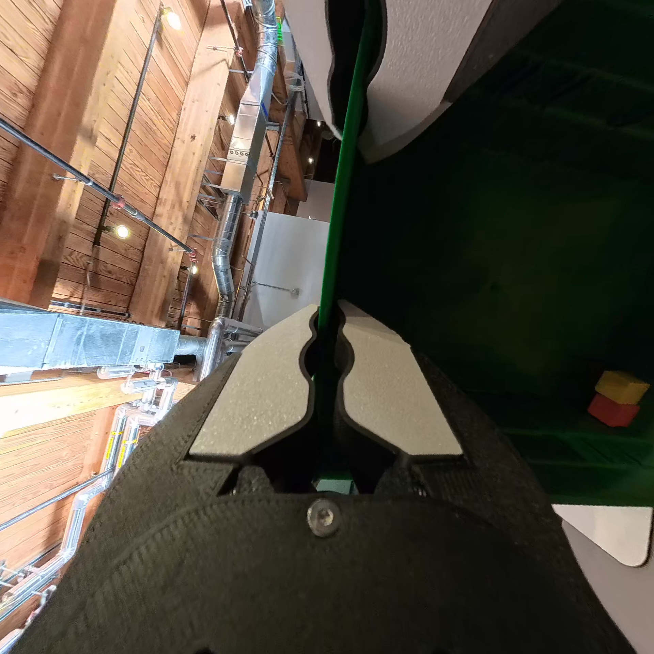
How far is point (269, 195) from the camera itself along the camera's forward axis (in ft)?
15.810

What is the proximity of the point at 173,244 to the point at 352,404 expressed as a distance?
3557mm

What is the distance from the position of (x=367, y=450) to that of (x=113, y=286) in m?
3.482

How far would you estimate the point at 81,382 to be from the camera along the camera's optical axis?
208.2 centimetres

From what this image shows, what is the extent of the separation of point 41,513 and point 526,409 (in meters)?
3.932

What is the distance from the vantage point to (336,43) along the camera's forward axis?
0.085m

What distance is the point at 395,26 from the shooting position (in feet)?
0.227

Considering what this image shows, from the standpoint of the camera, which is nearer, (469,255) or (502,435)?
(502,435)

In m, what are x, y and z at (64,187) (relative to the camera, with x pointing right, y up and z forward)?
(-1.724, 0.918, 1.805)

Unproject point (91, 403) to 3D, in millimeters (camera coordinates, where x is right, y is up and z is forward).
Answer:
(-1832, -595, 2135)

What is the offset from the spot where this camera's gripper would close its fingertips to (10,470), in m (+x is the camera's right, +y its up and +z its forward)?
(-2.512, -1.152, 2.034)

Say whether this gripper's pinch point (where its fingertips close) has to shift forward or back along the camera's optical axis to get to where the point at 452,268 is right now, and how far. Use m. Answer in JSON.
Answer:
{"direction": "forward", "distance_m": 0.060}

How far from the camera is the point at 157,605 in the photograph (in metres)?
0.040

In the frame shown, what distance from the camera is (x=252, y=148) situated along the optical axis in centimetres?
340.4

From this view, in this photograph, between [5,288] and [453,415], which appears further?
[5,288]

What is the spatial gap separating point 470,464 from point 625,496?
7.21 inches

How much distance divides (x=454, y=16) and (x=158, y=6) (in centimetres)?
428.2

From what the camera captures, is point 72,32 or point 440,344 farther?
point 72,32

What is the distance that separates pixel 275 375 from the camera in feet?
0.278

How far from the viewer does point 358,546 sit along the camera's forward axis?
0.149 ft

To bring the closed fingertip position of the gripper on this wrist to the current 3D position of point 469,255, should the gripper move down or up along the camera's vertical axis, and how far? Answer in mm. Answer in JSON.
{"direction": "up", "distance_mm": 42}

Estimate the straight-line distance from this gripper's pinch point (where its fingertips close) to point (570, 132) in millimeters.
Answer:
182

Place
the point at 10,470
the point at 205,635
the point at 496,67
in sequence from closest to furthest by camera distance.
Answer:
the point at 205,635 → the point at 496,67 → the point at 10,470

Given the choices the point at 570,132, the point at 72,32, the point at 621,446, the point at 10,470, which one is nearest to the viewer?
the point at 570,132

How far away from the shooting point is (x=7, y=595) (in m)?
1.994

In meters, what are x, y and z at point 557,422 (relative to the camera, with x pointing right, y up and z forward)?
(0.175, -0.073, 0.208)

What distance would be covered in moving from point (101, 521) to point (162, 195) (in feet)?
12.621
